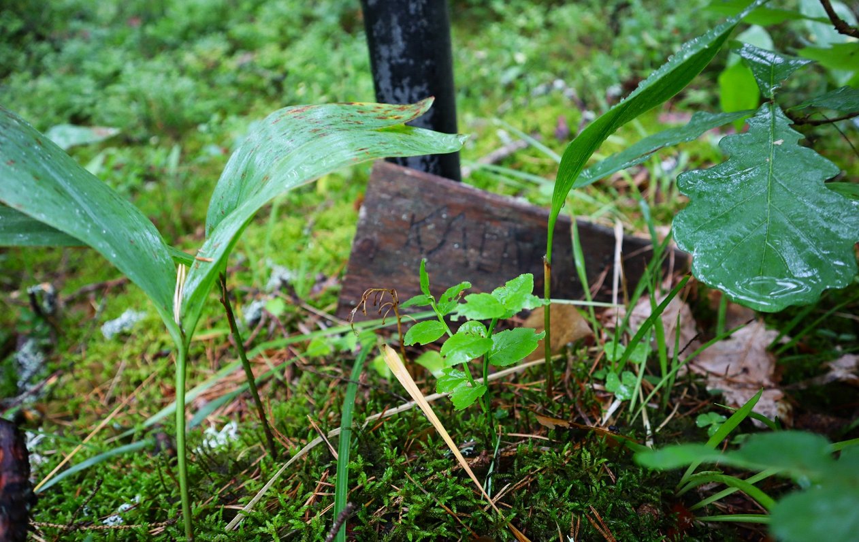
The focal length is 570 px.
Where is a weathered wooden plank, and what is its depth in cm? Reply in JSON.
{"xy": [469, 242], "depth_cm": 39.2}
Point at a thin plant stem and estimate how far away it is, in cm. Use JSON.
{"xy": [246, 366], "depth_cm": 25.2}
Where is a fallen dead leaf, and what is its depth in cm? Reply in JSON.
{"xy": [744, 370], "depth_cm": 33.4}
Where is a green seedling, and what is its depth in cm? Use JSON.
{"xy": [474, 334], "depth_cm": 24.2}
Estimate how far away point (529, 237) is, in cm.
39.2
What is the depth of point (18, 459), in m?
0.21
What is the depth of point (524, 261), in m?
0.39
